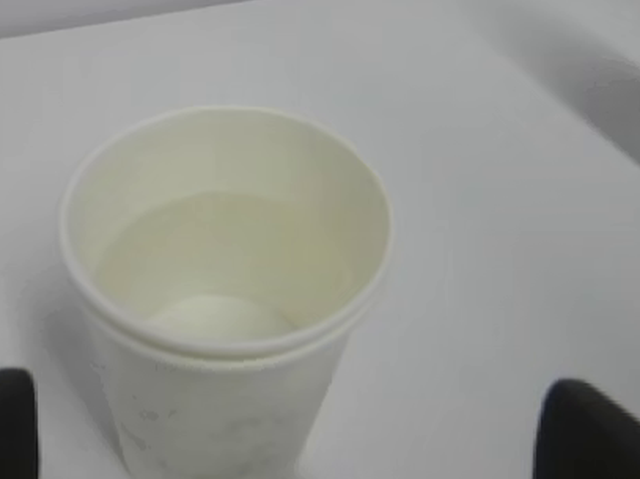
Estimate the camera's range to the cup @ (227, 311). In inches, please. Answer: 9.6 inches
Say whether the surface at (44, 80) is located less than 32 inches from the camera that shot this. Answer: yes
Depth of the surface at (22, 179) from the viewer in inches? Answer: 11.1 inches
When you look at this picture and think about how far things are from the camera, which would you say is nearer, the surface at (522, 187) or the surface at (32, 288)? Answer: the surface at (32, 288)
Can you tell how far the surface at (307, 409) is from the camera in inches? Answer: 7.1 inches
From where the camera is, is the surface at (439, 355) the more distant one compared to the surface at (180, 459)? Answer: yes
